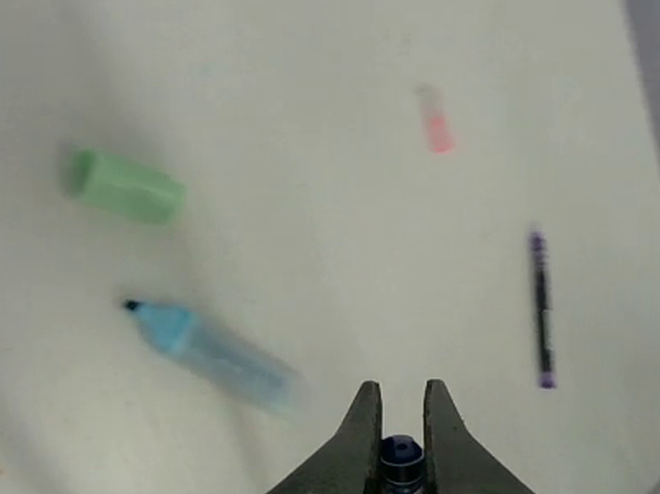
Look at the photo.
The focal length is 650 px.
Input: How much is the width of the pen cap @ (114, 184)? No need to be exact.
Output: Approximately 22 millimetres.
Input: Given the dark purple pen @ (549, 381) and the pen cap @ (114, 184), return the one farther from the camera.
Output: The dark purple pen.
